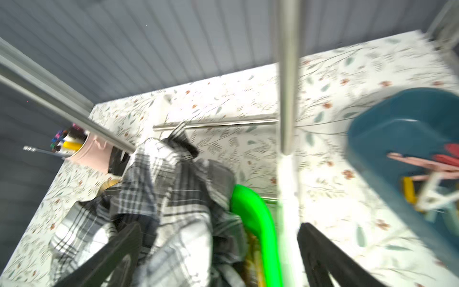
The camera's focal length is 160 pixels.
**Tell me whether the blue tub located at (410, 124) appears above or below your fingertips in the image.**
above

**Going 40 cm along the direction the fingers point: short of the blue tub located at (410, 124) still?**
no

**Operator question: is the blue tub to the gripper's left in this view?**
no

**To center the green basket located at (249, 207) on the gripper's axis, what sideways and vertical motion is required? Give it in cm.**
3.8 cm right and 10.0 cm down

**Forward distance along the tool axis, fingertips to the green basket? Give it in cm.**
10.9 cm

